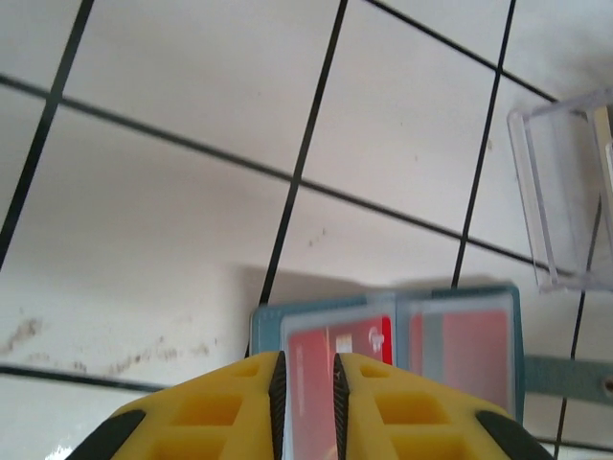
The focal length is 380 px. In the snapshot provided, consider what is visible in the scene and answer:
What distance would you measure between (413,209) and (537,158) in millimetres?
92

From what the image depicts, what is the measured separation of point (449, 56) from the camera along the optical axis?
204 millimetres

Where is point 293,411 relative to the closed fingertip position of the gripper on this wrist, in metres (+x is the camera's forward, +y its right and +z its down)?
(0.057, -0.006, 0.037)

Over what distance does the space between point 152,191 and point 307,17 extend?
0.353 feet

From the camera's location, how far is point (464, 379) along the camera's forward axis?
186 millimetres

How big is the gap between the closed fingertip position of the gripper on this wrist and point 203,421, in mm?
29

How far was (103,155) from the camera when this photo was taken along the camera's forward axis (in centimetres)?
14.7

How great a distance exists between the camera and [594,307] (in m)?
0.239

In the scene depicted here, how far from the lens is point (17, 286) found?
0.136m

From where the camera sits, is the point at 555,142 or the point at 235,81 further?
the point at 555,142

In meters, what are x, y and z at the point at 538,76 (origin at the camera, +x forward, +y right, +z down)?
(0.226, 0.141, -0.094)

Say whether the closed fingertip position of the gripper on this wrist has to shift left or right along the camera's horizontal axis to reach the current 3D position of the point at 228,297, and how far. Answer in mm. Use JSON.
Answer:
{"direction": "left", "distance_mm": 34}

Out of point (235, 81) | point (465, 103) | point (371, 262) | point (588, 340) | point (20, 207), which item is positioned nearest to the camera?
point (20, 207)

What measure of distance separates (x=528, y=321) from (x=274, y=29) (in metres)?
0.210

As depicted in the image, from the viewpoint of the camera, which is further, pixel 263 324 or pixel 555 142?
pixel 555 142

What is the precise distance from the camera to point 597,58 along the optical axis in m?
0.244

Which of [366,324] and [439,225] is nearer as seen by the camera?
[366,324]

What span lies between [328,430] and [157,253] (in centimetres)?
10.2

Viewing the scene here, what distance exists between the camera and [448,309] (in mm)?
187

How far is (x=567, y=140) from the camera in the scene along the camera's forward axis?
0.749 ft

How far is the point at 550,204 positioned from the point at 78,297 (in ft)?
0.821

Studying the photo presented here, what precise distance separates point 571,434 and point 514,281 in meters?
0.105

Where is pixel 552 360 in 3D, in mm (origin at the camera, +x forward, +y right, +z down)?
(208, 137, 71)

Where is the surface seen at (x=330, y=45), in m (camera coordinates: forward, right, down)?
(0.180, 0.013, -0.089)

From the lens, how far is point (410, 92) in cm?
19.5

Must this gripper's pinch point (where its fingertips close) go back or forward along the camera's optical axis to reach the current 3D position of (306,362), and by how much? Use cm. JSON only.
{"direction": "forward", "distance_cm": 6.1}

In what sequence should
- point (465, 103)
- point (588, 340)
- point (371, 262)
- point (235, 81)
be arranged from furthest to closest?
1. point (588, 340)
2. point (465, 103)
3. point (371, 262)
4. point (235, 81)
